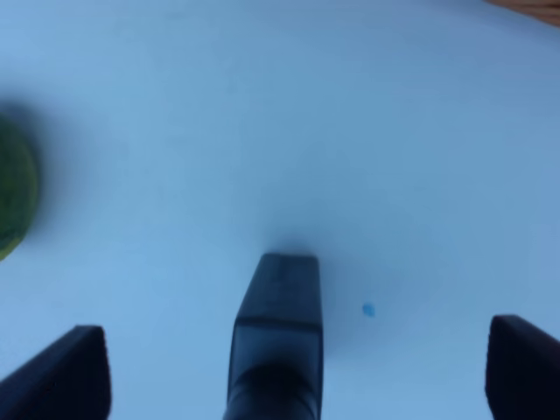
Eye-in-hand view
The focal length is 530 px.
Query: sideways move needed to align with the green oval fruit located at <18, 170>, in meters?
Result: It comes to 0.133 meters to the left.
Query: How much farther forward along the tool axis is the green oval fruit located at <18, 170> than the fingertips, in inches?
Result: The green oval fruit located at <18, 170>: 6.1 inches.
